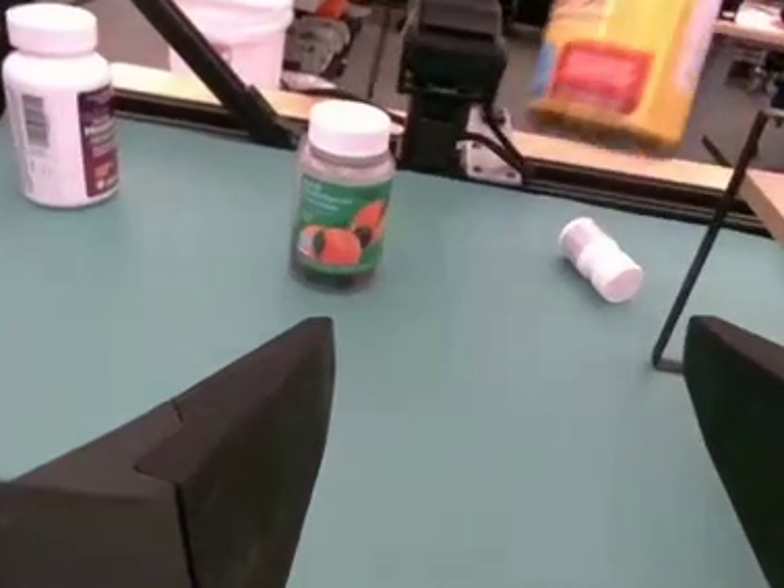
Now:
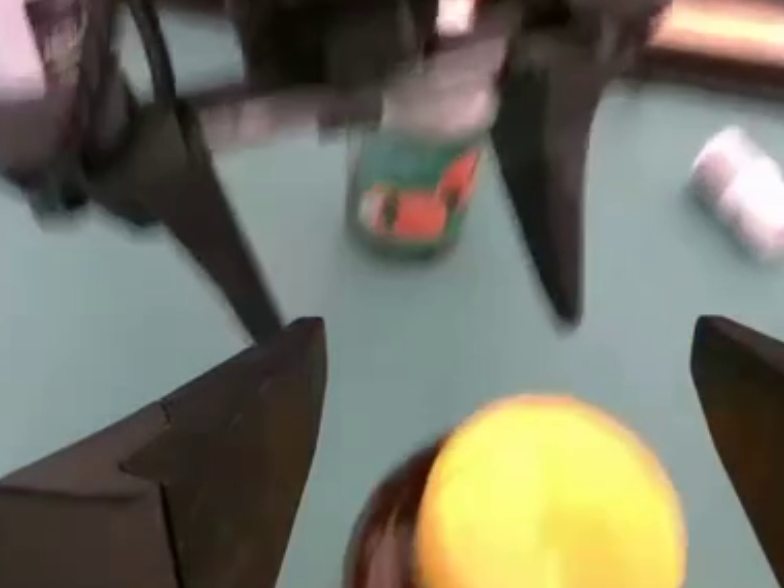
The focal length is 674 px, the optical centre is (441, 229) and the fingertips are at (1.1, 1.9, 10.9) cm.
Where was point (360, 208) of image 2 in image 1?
[299, 244]
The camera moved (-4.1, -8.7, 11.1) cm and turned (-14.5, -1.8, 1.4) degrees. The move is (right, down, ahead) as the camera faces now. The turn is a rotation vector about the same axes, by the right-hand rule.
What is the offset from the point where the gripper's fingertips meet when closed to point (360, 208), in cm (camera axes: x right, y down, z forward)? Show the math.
In image 1: (299, 244)
Lens distortion: small
With the camera's turn undone = (299, 244) rotated by (14.5, 1.8, -1.4) degrees = (316, 74)
Shift in y = 74 - 208 = -134 px
Pixels from centre = 74 - 229 = -155 px
Depth = (focal length · move down - pixels from centre · move ahead) / shift = (674 · (-8.7) - (-155) · 11.1) / (-134) = (-5863.8 - (-1720.5)) / (-134) = -4143.3 / (-134) = 30.9 cm
Right of the camera = (x - centre x) · depth / focal length = (360 - 441) · 30.9 / 674 = -3.7 cm
Down from the camera = (y - centre y) · depth / focal length = (208 - 229) · 30.9 / 674 = -1.0 cm
Offset = (right, down, depth) - fingertips = (-3.7, -1.0, 30.9) - (1.1, 1.9, 10.9) = (-4.8, -2.9, 20.0) cm
Between the fingers? no
